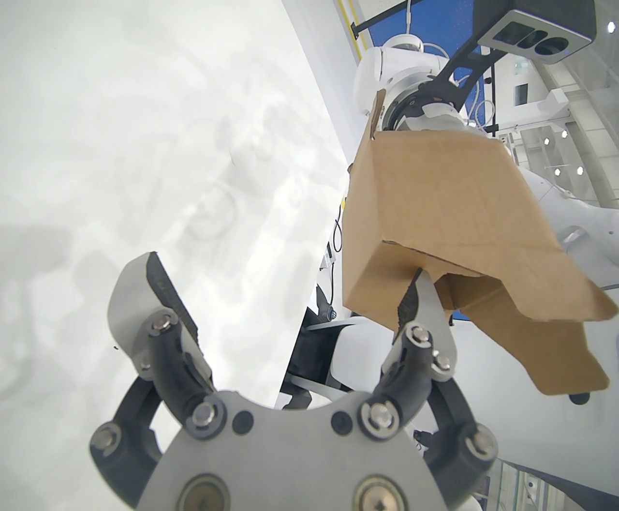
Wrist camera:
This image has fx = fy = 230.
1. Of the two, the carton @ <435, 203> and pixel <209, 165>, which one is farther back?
Pixel <209, 165>.
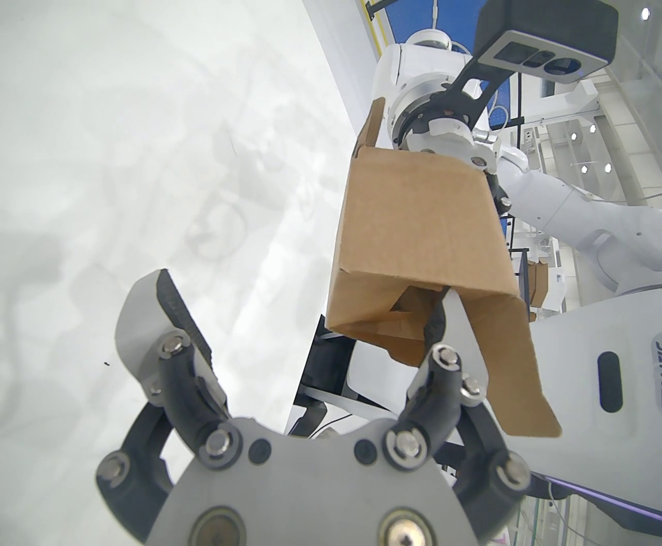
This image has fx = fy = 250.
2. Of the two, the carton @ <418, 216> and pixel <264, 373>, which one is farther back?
Pixel <264, 373>.
